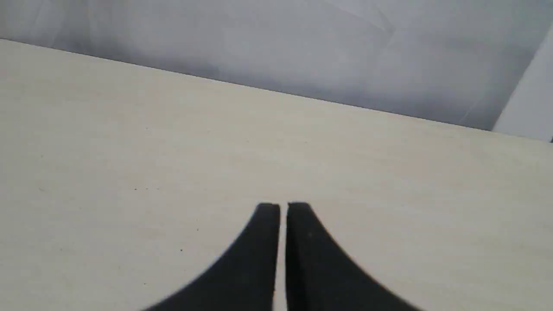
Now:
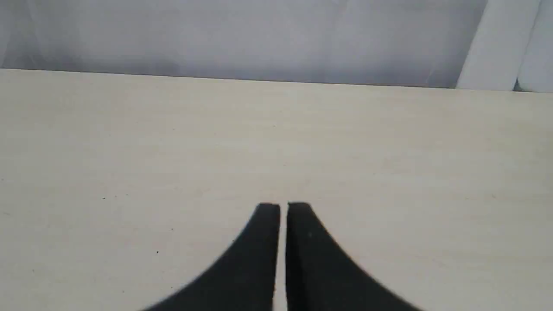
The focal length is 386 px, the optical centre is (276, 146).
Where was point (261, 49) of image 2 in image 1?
[301, 65]
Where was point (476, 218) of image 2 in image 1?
[502, 268]
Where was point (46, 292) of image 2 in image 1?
[71, 272]
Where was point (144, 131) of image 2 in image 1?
[179, 129]
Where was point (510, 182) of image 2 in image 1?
[540, 236]
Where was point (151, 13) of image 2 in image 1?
[202, 16]
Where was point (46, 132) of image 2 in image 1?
[88, 116]
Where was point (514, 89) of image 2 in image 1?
[551, 140]
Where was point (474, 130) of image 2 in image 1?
[507, 176]
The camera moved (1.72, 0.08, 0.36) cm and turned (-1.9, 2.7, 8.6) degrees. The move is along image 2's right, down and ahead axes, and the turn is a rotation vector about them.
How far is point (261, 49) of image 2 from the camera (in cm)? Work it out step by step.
Same point in image 1: (301, 65)
Lens distortion: small
Without the rotation = (301, 65) rotated by (1.9, -2.7, -8.6) degrees = (270, 50)
Shift in x = 270 - 261 = 9 px, too small to triangulate
Estimated depth ≈ 69.4 cm
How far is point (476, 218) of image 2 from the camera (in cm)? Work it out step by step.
Same point in image 1: (502, 268)
Lens distortion: small
Without the rotation = (502, 268) rotated by (1.9, -2.7, -8.6) degrees = (491, 219)
Shift in x = 491 - 476 = 15 px
Pixels from centre = 491 - 276 = 215 px
Depth = (focal length * move right - pixels from centre * move ahead) / shift = (386 * 1.72 - 215 * 0.36) / 15 = (663.92 - 77.4) / 15 = 586.52 / 15 = 39.1 cm
